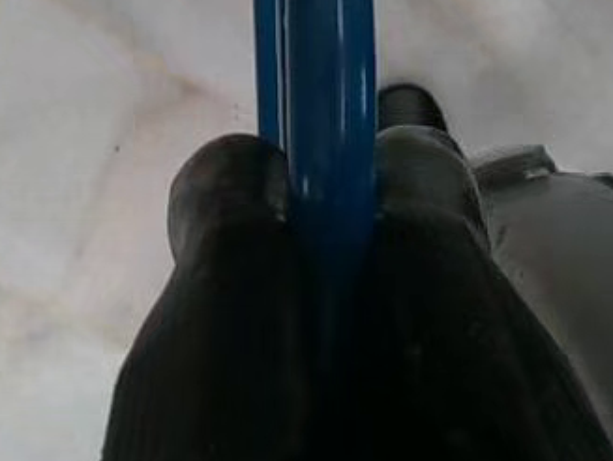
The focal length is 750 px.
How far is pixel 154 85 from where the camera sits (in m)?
0.59

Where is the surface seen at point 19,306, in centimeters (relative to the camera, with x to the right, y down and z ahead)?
(-25.8, 6.8, 66.4)

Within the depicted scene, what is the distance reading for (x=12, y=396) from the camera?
2.249 ft

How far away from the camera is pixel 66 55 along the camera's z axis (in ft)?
1.91

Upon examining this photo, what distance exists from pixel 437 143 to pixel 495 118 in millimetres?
525

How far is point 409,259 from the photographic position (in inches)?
2.74

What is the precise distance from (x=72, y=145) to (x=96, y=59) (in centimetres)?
7.7

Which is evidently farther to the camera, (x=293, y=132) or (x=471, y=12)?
(x=471, y=12)

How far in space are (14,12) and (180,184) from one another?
557mm

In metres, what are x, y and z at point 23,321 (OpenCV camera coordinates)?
(-0.256, 0.082, 0.671)

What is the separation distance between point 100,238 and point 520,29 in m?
0.39

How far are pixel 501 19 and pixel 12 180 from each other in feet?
1.38

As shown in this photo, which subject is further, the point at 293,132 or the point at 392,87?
the point at 392,87

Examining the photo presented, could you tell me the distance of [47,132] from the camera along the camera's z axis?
1.986 feet

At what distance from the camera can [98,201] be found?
62.7cm

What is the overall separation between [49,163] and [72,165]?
19 millimetres

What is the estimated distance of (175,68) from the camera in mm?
585

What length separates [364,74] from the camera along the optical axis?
0.238 ft

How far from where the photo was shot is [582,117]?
59.4 centimetres

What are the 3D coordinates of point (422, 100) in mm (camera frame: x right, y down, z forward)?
(89, -101, 577)
